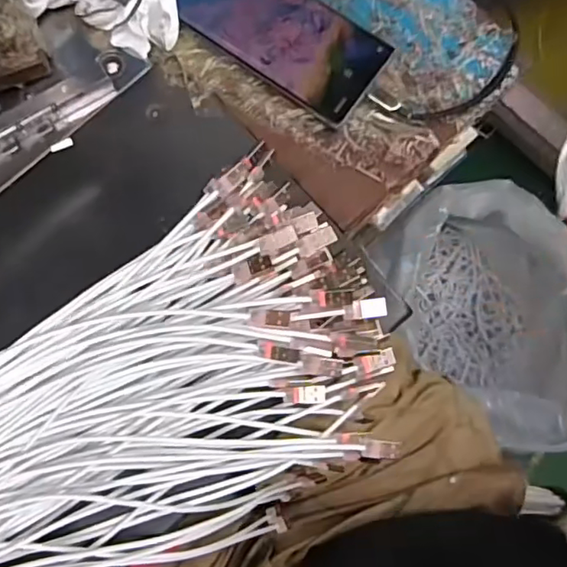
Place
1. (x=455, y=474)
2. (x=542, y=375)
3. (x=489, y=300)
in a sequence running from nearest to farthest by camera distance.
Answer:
(x=455, y=474) < (x=542, y=375) < (x=489, y=300)

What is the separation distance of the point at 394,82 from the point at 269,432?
262mm

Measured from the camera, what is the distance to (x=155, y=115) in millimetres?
404

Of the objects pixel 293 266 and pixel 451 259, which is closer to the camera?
pixel 293 266

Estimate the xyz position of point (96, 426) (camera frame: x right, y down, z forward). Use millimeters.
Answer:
(-119, 91, 353)

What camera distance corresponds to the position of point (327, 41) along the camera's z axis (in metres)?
0.398

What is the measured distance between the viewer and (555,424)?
2.490 ft

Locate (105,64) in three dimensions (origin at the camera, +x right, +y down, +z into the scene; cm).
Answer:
(-13.3, -16.2, 40.7)

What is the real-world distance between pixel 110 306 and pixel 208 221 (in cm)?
8.8

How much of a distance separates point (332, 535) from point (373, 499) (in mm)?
56

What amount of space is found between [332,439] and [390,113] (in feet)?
0.758

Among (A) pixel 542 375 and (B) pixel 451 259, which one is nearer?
(A) pixel 542 375

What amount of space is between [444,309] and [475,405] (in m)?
0.517

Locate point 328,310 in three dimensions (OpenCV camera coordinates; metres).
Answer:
(0.028, 0.017, 0.360)

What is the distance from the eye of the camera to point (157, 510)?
0.364 meters

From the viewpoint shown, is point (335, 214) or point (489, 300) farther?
point (489, 300)

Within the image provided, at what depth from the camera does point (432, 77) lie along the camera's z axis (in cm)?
41.4

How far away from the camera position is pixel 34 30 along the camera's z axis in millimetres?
358

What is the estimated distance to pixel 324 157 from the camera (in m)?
0.404

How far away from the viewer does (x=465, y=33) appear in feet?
1.372

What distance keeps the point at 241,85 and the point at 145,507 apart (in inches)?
11.73

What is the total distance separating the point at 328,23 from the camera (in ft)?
1.318

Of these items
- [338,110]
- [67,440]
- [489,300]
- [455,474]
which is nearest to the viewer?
[67,440]
